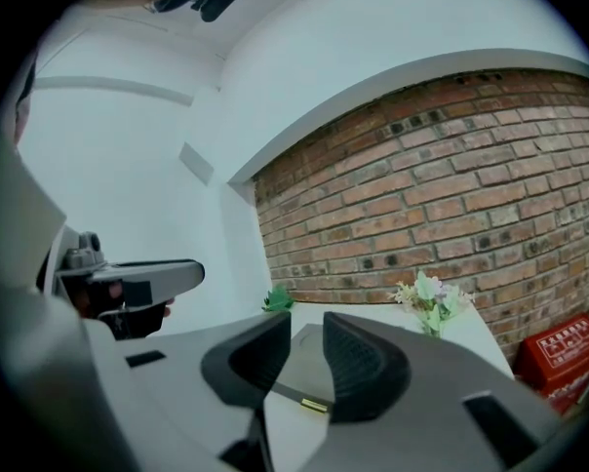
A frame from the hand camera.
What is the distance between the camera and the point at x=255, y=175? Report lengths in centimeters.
80.5 cm
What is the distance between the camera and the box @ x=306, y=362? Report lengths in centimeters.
21.7 cm
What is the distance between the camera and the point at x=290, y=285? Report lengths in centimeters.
68.3 cm
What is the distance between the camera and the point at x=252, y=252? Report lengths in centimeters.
74.6 cm
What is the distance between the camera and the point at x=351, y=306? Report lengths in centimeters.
47.6 cm
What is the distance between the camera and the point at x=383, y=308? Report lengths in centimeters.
39.2 cm
